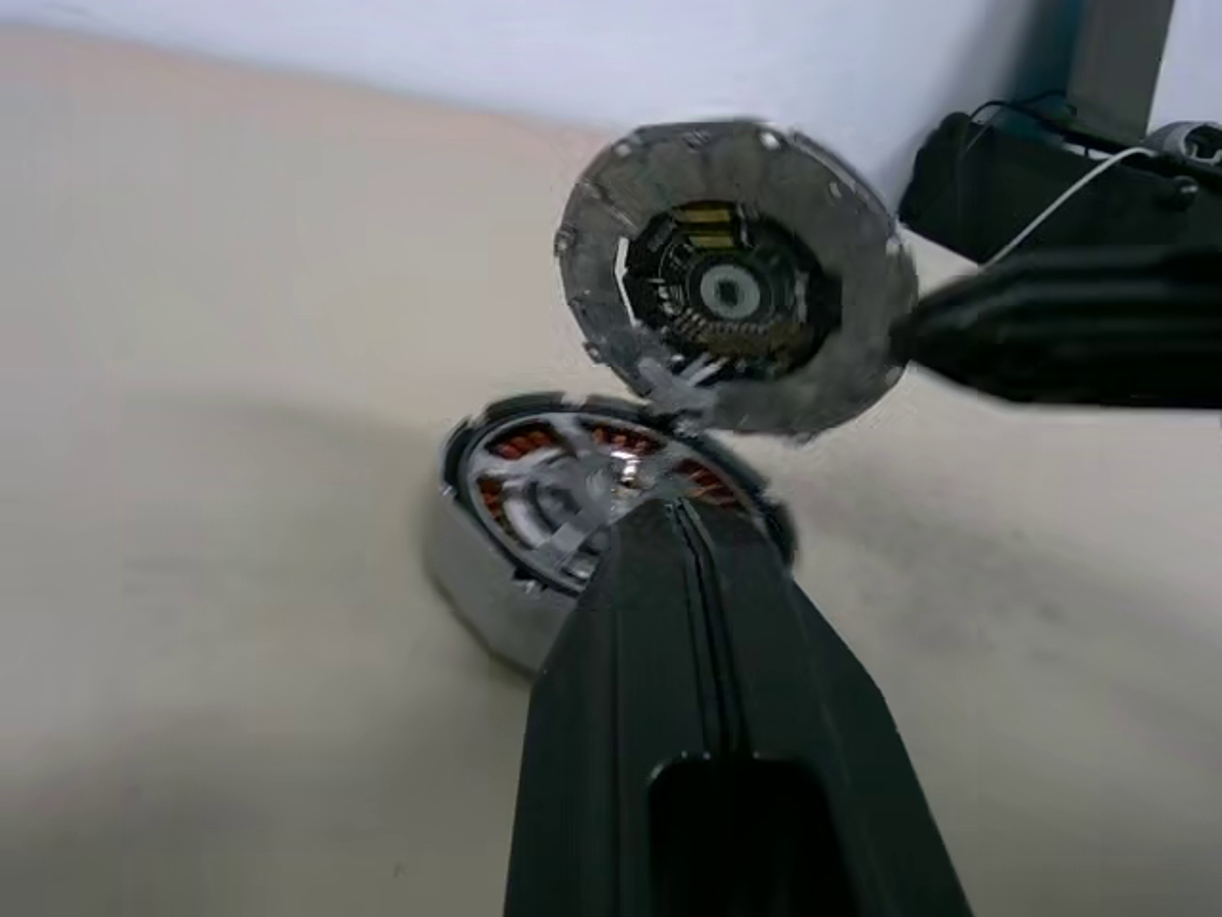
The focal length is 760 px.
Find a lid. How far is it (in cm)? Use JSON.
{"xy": [739, 276], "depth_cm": 15.6}
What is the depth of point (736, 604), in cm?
7.0
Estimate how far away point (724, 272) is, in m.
0.16
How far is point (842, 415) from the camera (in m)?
0.16
